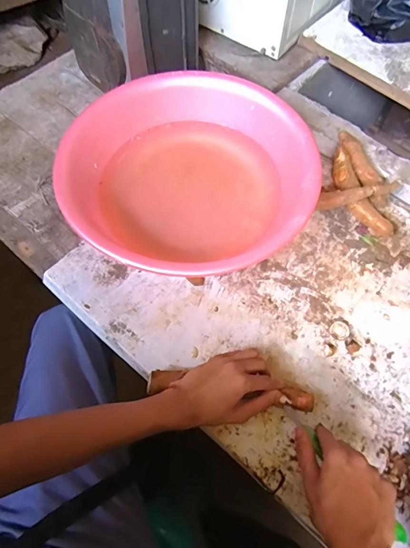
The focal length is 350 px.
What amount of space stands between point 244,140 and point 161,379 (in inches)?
18.60

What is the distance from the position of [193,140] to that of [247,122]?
110mm

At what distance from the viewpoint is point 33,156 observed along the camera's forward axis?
73.5 centimetres

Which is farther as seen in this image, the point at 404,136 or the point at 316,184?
the point at 404,136

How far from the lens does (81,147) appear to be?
63.1 centimetres

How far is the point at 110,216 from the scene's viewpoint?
60.8 centimetres

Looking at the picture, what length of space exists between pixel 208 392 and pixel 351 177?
471 mm

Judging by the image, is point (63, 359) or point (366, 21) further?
point (366, 21)

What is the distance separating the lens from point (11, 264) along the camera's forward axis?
1260 mm

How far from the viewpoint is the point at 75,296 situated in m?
0.591

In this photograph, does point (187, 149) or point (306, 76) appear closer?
point (187, 149)

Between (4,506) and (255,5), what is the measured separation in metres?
0.979

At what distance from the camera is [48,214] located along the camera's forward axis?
0.662 m

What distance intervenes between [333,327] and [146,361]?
0.980ft

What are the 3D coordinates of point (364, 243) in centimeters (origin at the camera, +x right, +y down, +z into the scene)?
(28.8, -5.6, 64.1)

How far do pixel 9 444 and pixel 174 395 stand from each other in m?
0.188

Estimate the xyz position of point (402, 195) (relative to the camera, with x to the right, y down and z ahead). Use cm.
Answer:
(38.5, -15.3, 69.1)

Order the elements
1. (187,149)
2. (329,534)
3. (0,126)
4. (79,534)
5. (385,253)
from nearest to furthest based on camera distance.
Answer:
(329,534) < (79,534) < (385,253) < (187,149) < (0,126)

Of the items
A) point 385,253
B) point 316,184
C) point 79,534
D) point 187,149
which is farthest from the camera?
point 187,149

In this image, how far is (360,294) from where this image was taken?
595mm

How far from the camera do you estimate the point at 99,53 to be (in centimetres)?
70.2

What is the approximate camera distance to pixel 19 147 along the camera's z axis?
0.747m

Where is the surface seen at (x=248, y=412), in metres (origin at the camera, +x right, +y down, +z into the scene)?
(0.055, 0.178, 0.456)
